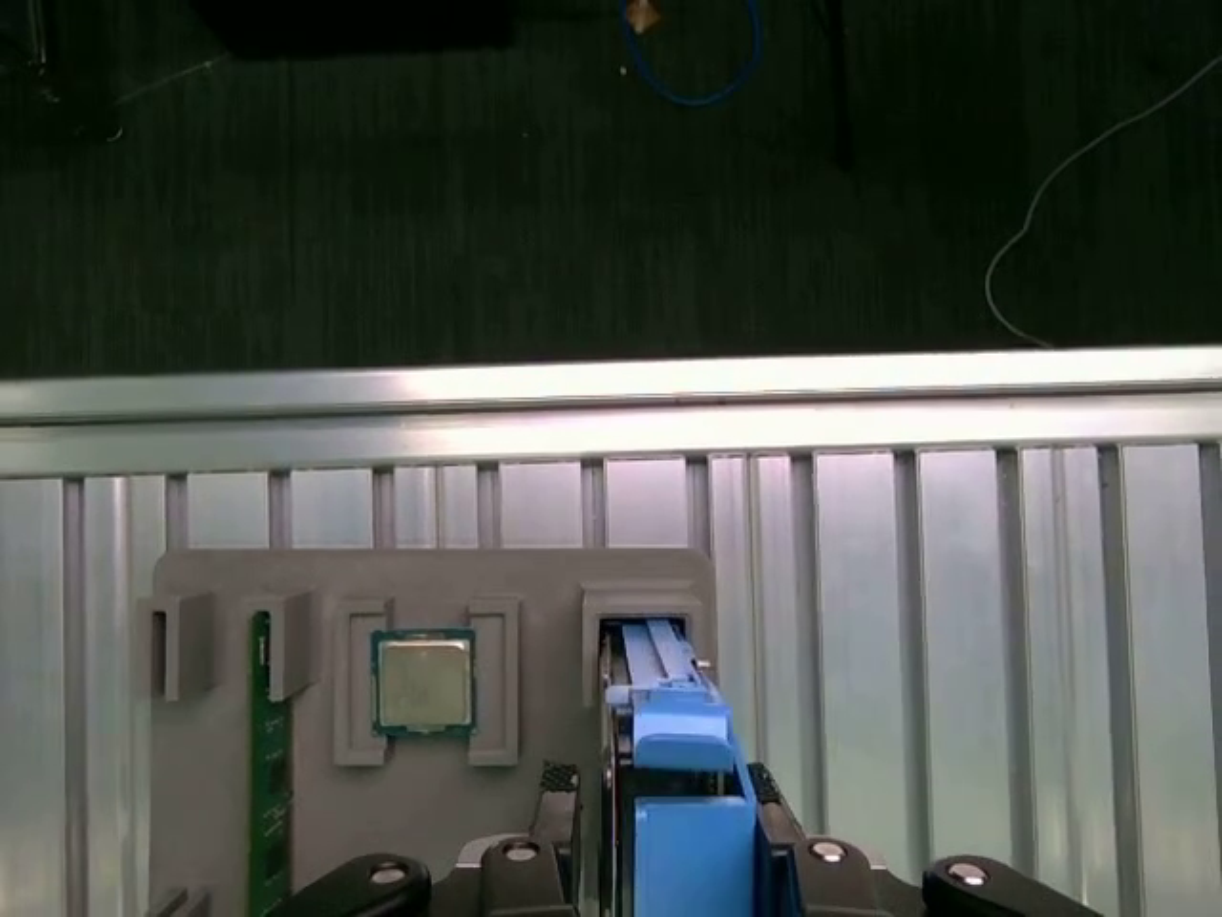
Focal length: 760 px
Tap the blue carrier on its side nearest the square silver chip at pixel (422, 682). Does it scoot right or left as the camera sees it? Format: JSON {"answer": "right"}
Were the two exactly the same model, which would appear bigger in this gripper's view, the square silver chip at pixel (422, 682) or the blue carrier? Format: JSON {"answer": "the blue carrier"}
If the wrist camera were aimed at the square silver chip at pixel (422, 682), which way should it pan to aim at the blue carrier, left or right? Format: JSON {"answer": "right"}
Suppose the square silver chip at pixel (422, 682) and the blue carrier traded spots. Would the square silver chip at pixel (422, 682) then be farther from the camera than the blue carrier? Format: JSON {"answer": "no"}
